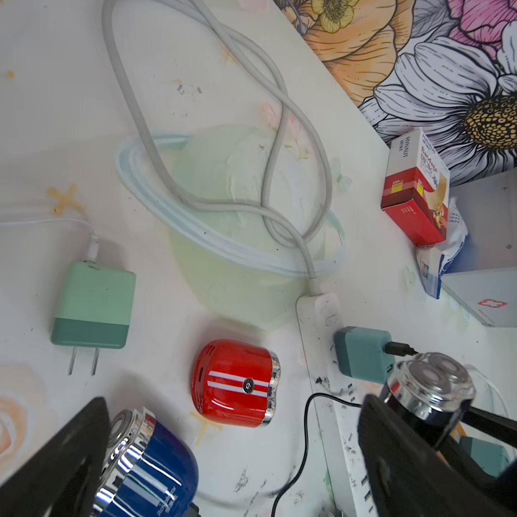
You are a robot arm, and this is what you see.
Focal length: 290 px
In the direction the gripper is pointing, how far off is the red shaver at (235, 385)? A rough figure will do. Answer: 9 cm
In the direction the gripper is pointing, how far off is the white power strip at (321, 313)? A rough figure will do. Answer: 17 cm
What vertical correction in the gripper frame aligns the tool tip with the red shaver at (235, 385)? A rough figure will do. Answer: Down: 9 cm
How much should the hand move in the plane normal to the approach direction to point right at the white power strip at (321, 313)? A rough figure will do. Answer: Right: 8 cm; down: 9 cm
